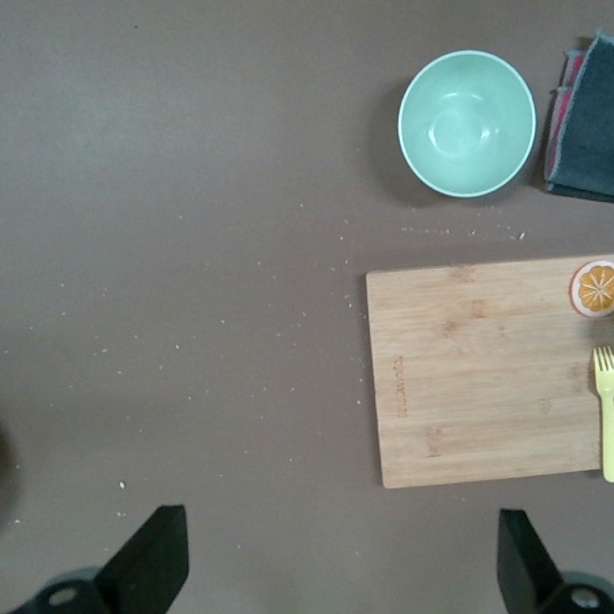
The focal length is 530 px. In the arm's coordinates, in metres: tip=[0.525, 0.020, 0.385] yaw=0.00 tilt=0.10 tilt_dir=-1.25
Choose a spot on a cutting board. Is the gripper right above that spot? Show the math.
Cutting board: at (486, 396)
Spot straight below the gripper: (355, 307)
Error right in the image ≈ 0.135 m
Error up in the image ≈ -0.096 m
Image right, in the arm's axes = (cos(yaw), sin(yaw)) = (cos(0.00), sin(0.00)) = (1.000, 0.000)
Image up, in the arm's axes = (-sin(yaw), cos(yaw)) = (0.000, 1.000)
Move = error right · image right + error up · image up = 0.135 · (1.000, 0.000) + (-0.096) · (0.000, 1.000) = (0.135, -0.096) m
New position = tip + move = (0.525, 0.020) + (0.135, -0.096) = (0.660, -0.076) m
Length of the move = √(0.135² + (-0.096)²) = 0.166 m
Lined up (within 0.02 m)? 0.166 ≥ 0.02, so no
